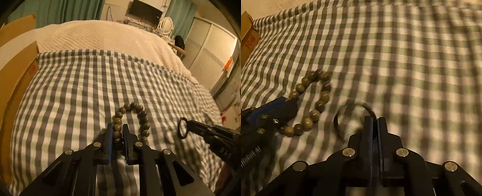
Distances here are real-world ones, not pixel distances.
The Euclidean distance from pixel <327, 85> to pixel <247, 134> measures 9.8 cm.
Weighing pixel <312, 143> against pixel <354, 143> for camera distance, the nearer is pixel <354, 143>.
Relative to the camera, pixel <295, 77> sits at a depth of 19.7 cm.
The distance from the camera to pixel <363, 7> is 19.8 cm.
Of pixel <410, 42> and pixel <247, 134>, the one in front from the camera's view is pixel <247, 134>.
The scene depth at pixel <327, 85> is 16.9 cm.
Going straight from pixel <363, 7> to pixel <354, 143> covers 18.6 cm.
